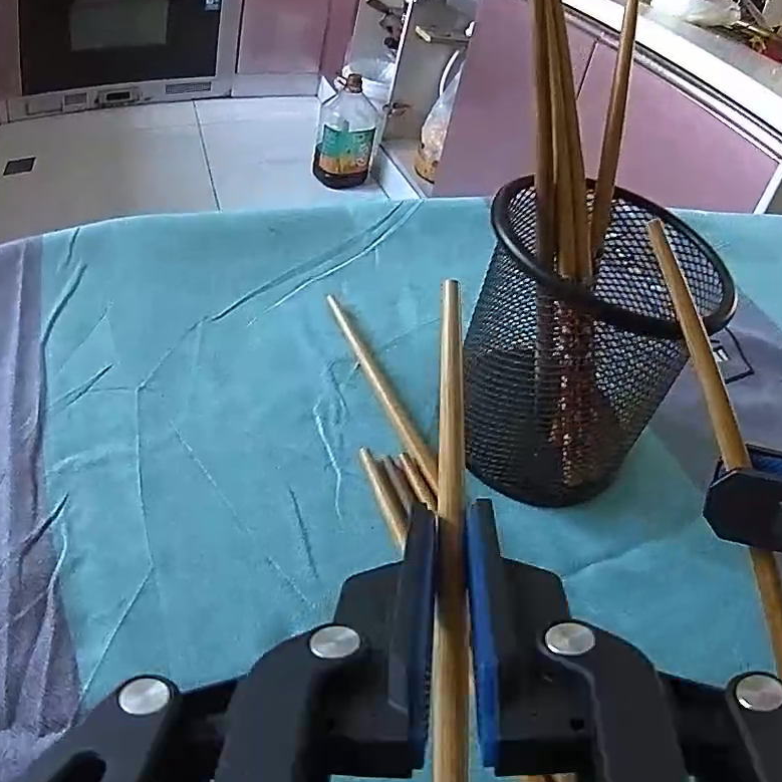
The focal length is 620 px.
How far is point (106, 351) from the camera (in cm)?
23.4
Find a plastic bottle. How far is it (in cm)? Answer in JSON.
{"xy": [347, 124], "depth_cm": 167.8}
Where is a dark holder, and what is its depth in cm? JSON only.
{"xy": [570, 369], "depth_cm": 19.5}
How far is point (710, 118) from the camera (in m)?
0.751
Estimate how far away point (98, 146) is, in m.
1.735
